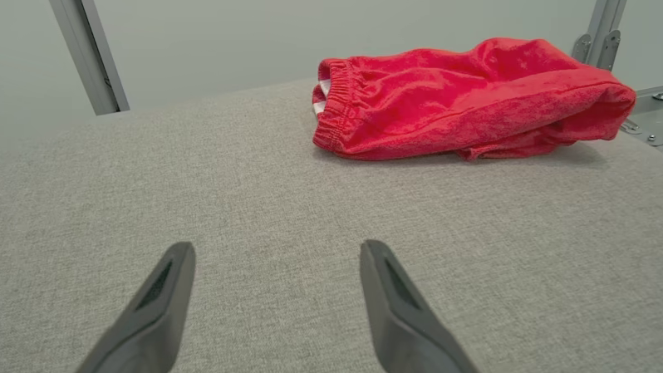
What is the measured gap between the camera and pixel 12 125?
2.104 feet

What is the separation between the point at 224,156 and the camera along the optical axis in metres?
0.30

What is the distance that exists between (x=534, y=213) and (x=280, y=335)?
6.43 inches

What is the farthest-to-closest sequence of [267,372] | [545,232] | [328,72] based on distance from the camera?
[328,72] → [545,232] → [267,372]

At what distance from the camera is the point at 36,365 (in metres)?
0.17

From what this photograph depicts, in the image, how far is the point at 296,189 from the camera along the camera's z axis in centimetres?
26.7

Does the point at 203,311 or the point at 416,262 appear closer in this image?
the point at 203,311

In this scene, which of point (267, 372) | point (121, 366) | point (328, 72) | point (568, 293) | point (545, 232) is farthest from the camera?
point (328, 72)

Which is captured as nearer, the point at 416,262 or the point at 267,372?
the point at 267,372

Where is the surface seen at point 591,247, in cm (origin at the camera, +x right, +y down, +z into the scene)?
(13.4, 3.2, 23.2)

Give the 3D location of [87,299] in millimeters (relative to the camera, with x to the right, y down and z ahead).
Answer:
(-124, 58, 193)

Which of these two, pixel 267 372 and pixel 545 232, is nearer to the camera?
pixel 267 372

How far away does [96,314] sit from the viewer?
0.612 ft

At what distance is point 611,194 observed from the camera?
0.884ft

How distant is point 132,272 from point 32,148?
202 mm

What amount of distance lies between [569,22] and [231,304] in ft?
3.12

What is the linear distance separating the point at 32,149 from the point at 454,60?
0.36m

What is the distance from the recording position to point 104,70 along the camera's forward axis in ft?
2.16

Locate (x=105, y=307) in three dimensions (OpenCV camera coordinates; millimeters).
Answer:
(-112, 61, 190)

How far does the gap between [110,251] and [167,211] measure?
0.139 feet

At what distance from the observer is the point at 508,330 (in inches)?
7.49

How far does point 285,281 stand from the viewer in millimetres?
206

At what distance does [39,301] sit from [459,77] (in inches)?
12.82
